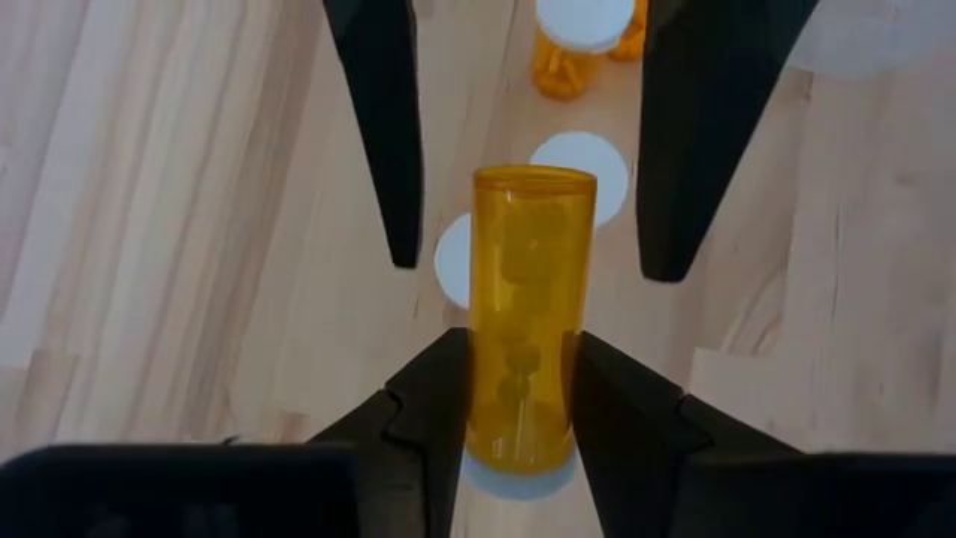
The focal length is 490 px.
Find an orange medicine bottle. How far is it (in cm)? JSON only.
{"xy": [526, 299], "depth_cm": 8.7}
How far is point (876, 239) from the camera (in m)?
0.28
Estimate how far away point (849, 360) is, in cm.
27.5
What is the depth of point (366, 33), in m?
0.07
